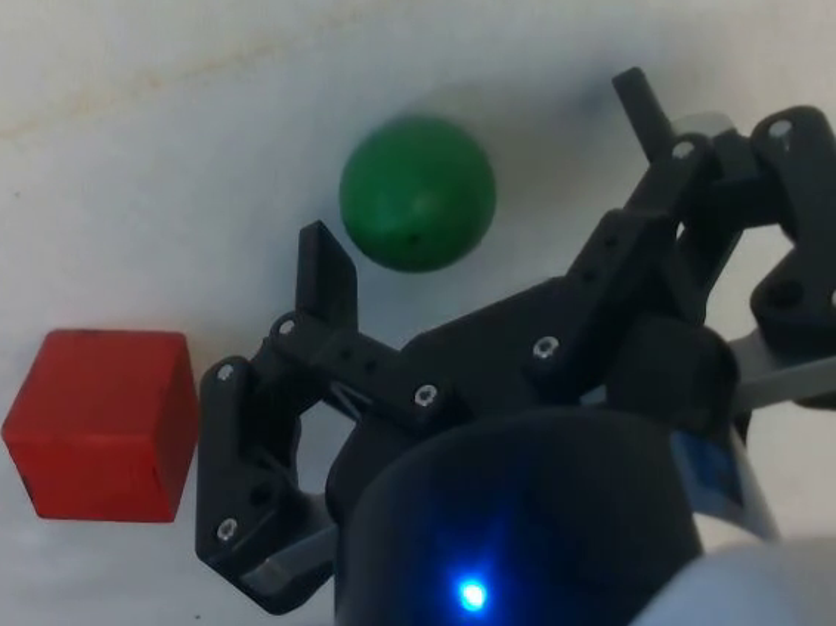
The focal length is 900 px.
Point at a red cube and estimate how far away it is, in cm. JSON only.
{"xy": [104, 425], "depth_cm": 29.3}
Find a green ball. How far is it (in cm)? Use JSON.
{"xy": [417, 192], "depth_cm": 23.2}
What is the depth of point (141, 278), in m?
0.31
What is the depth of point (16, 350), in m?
0.34
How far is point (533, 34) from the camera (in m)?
0.24
